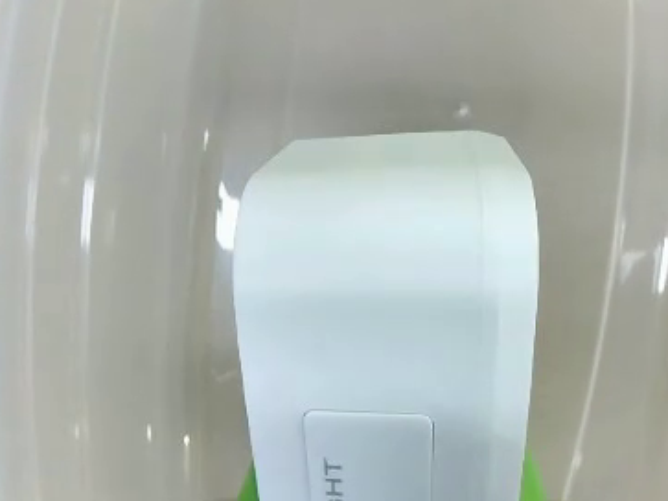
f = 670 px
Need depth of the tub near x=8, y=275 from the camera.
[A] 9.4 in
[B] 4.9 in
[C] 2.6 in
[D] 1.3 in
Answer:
B
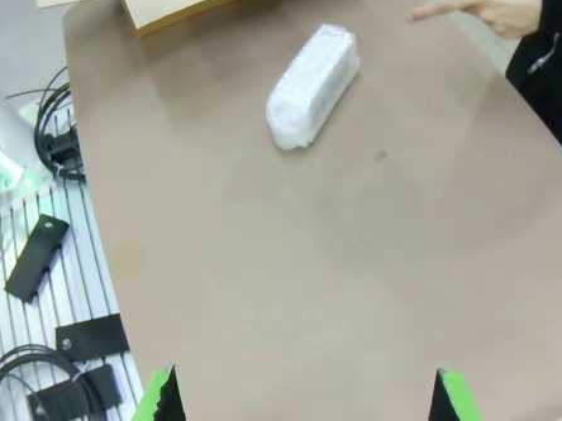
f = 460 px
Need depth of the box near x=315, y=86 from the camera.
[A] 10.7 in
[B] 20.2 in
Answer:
B
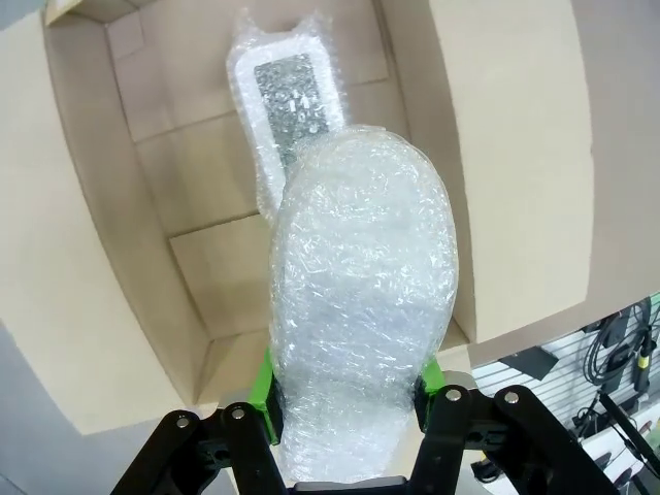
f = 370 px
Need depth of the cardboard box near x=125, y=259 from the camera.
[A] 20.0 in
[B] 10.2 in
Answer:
B
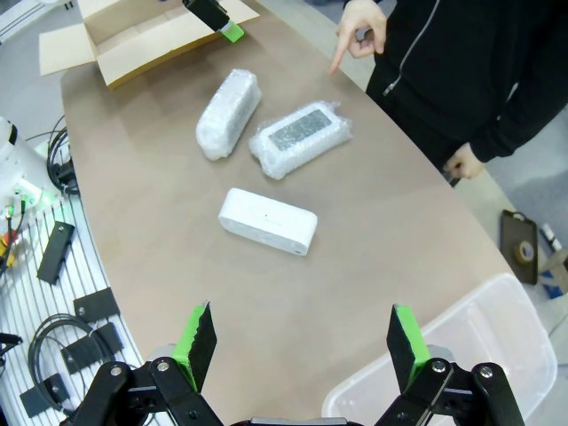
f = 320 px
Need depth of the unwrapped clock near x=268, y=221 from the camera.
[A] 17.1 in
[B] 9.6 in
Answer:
A
